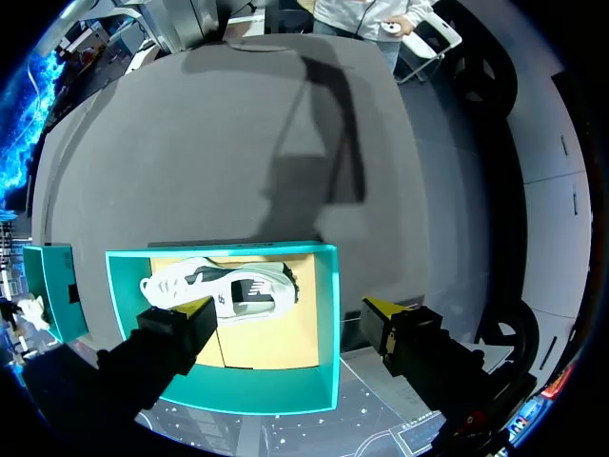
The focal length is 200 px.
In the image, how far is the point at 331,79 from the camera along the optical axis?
1.321 feet

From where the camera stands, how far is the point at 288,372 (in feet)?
1.169

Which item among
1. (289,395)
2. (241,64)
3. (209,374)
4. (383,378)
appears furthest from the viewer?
(241,64)

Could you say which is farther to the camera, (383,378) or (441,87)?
(441,87)

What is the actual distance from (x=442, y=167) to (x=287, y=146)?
5.000 feet

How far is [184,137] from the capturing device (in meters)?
0.371

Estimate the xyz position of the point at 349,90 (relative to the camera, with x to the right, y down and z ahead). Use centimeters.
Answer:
(12.9, -34.1, 40.6)

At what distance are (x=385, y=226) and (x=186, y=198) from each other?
0.424 metres

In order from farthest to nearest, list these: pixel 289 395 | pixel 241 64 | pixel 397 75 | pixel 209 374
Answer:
pixel 397 75, pixel 241 64, pixel 209 374, pixel 289 395

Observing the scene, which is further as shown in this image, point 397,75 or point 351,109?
point 397,75

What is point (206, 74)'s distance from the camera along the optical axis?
0.377m

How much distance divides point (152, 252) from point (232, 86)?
41.1cm

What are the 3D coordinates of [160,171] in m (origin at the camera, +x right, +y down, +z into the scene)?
(-0.309, -0.126, 0.365)

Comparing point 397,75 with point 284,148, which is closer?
point 284,148

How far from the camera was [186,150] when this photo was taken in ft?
1.218

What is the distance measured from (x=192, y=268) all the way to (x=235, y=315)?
0.114 meters

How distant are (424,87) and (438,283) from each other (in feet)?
5.934

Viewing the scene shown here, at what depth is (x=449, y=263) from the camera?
1.258 meters

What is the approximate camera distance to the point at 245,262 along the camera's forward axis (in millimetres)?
371

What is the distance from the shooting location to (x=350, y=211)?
396 mm

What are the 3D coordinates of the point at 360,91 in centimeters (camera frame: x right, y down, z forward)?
(15.8, -34.4, 40.8)

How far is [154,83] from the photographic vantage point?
363mm

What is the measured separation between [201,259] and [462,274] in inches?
74.19
